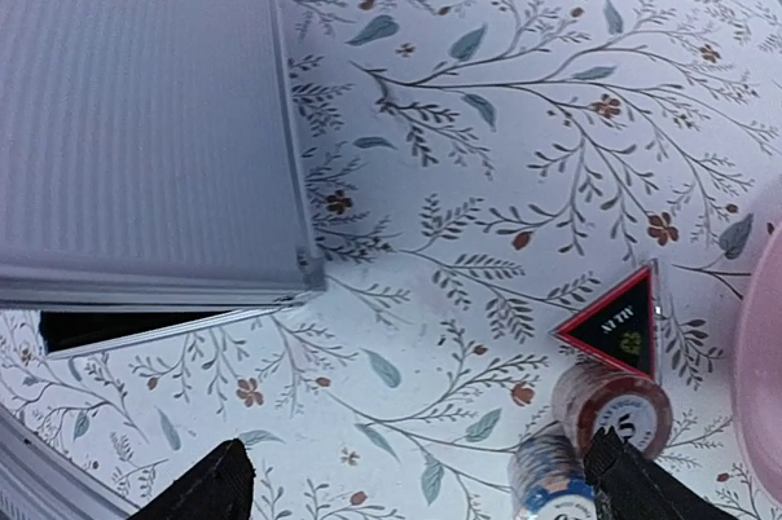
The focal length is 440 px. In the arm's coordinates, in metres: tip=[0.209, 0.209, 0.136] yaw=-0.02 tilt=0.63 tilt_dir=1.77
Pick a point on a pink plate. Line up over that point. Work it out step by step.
Pink plate: pixel (767, 436)
Spot straight below the gripper: (458, 384)
Offset right in the image ~ 0.180 m
Offset up in the image ~ -0.048 m
Image right, in the arm's axes = (cos(yaw), sin(yaw)) = (cos(-0.02), sin(-0.02)) = (1.000, -0.020)
Image up, in the arm's axes = (-sin(yaw), cos(yaw)) = (0.020, 1.000)
Move = offset right * image right + offset up * image up = 0.180 * (1.000, -0.020) + (-0.048) * (0.020, 1.000) = (0.179, -0.052) m
Target = tip + move = (0.209, 0.209) + (0.179, -0.052) = (0.388, 0.157) m
Distance to move = sqrt(0.179**2 + (-0.052)**2) = 0.186 m
Lined up before moving (within 0.02 m)? 0.186 >= 0.02, so no
